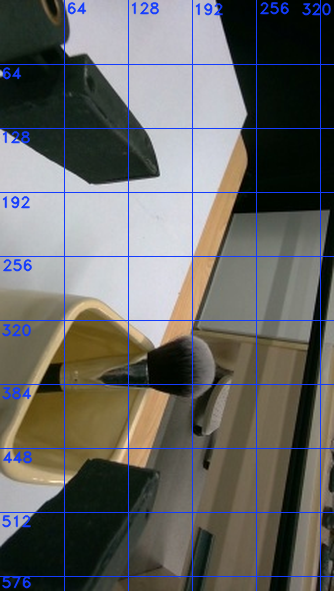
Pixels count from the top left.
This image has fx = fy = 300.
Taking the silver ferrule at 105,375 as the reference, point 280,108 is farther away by 39 in.
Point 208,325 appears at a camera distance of 62 in.
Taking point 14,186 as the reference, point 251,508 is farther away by 35 in.
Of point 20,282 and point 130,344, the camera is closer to point 130,344.
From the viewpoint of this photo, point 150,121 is 14 in away.
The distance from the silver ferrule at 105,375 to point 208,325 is 57 in.
